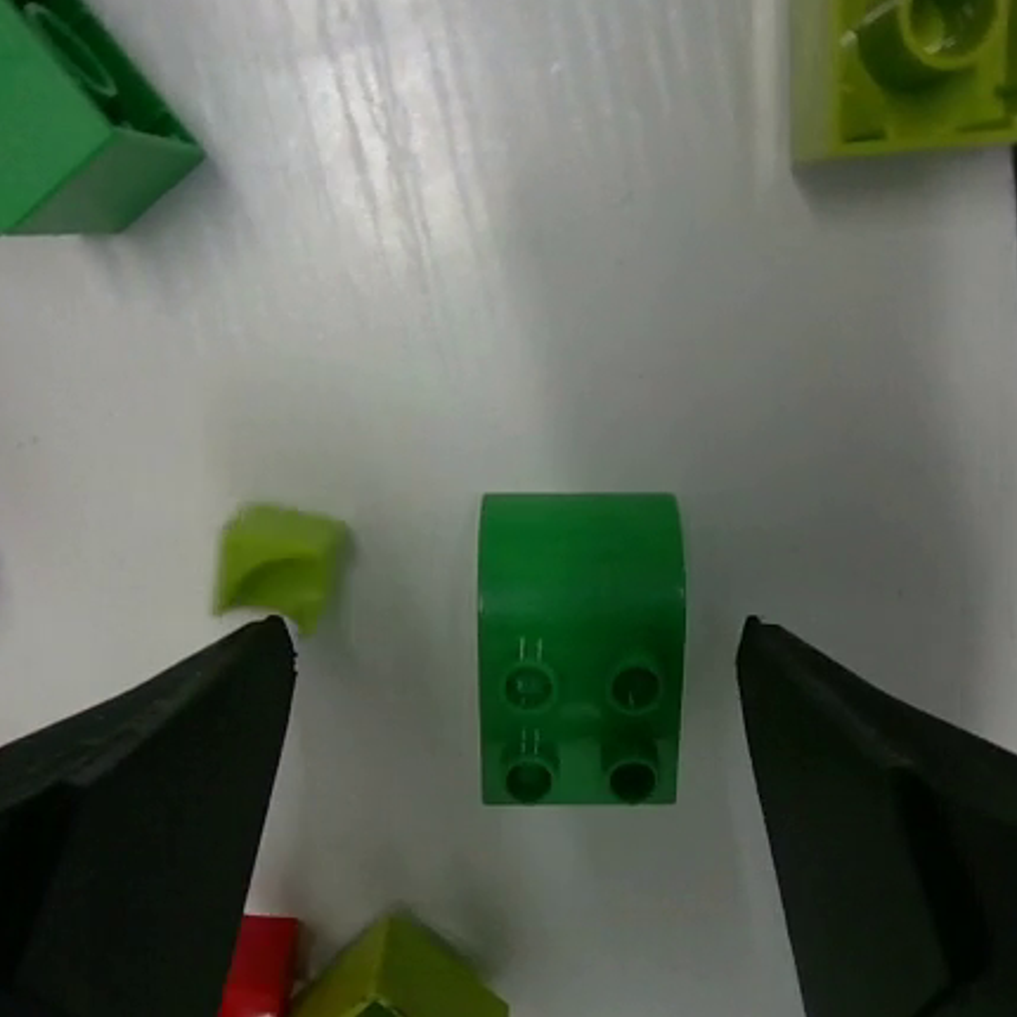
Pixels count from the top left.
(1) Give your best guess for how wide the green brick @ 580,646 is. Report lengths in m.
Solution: I'd put it at 0.031 meters.
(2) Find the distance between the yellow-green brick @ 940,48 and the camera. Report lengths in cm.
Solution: 12.1 centimeters or so.
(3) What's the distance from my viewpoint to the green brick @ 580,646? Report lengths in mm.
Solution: It's 138 millimeters away.
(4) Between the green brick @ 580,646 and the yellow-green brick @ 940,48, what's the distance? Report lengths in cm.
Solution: Approximately 9.5 centimeters.
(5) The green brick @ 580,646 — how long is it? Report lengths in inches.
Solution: close to 1.9 inches
